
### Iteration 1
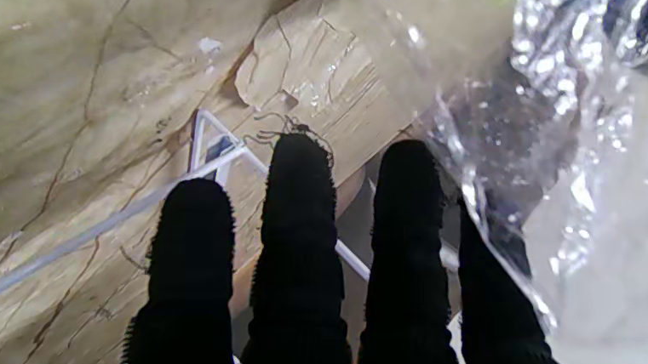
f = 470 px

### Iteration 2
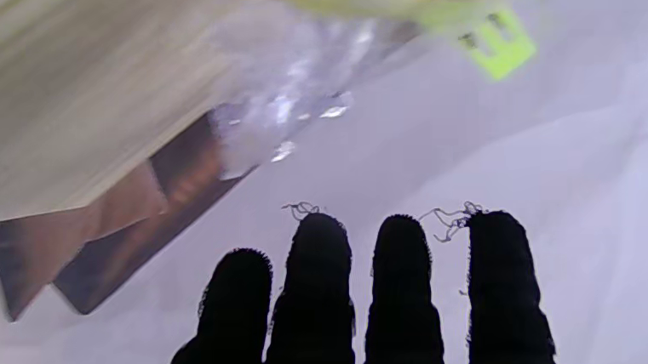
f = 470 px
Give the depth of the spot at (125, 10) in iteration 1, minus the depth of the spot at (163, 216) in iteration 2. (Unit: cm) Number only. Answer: -24.7
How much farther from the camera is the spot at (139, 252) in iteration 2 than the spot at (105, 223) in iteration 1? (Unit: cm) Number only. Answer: 16.1
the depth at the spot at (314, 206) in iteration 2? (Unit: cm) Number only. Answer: 38.1
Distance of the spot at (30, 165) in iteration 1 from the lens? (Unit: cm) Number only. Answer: 18.4
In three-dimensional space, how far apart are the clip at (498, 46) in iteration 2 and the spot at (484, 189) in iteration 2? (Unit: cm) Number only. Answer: 11.3
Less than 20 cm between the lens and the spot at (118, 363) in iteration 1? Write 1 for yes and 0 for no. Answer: 0
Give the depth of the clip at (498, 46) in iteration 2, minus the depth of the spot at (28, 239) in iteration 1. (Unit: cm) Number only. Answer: 13.3
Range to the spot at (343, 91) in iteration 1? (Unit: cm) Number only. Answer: 37.0
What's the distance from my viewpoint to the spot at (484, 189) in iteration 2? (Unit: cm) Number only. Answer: 35.4
